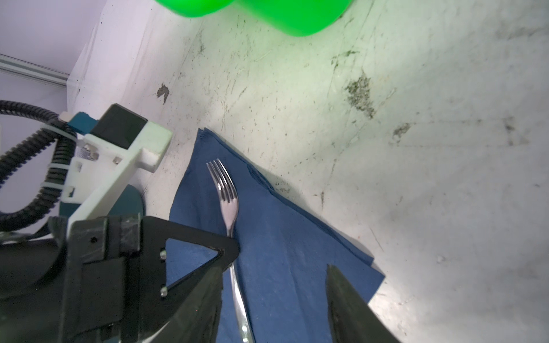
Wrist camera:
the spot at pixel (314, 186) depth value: 6 inches.
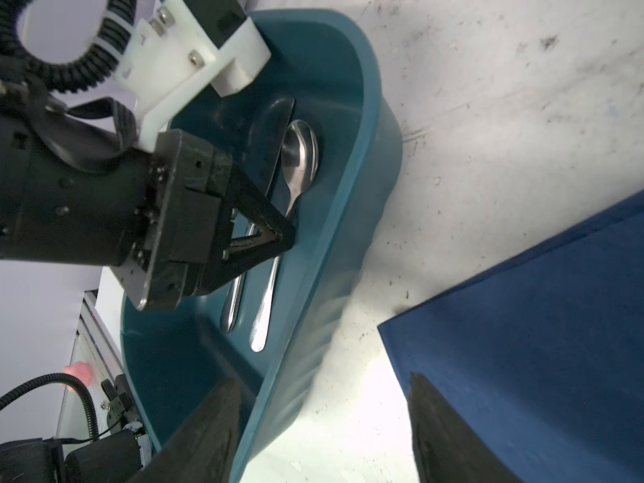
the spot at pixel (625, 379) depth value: 4 inches.
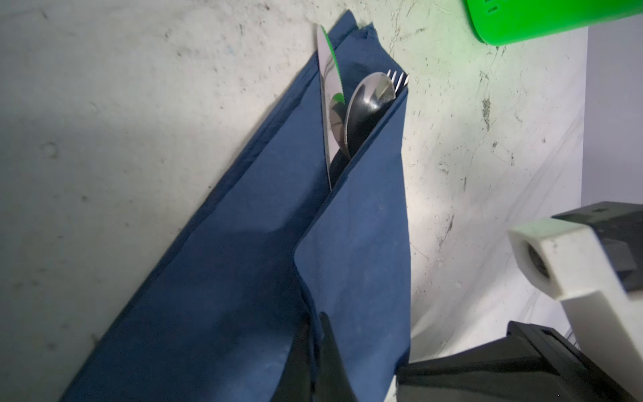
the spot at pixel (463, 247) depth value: 8 inches.
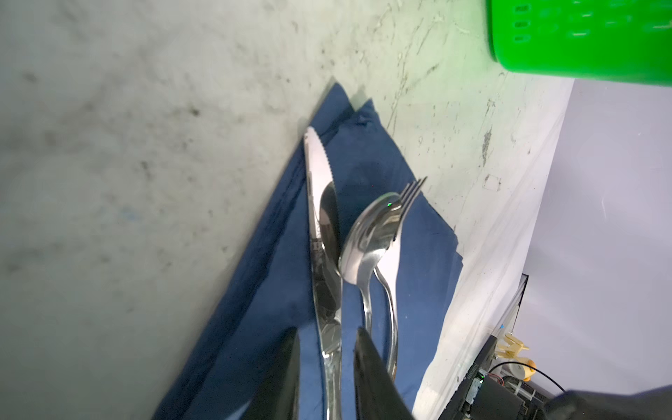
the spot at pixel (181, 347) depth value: 3 inches.
